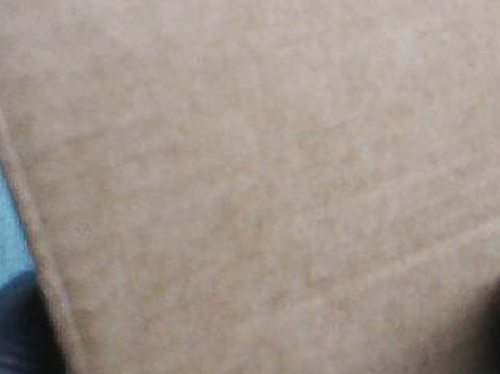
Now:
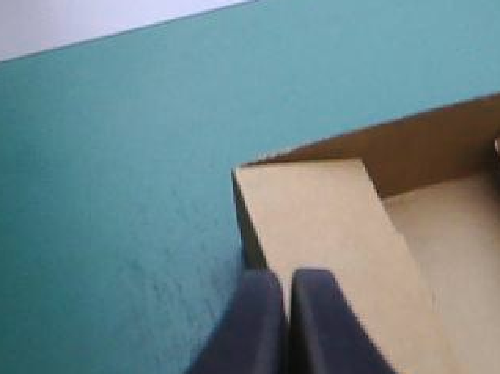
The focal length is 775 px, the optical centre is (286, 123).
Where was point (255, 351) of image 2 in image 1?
on the gripper
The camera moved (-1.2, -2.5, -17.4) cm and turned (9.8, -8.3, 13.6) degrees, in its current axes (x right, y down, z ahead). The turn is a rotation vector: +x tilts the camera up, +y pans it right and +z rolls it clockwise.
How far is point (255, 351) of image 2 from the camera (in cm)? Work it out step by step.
Same point in image 1: it moves with the camera, so can't triangulate
Estimated depth: about 9.1 cm
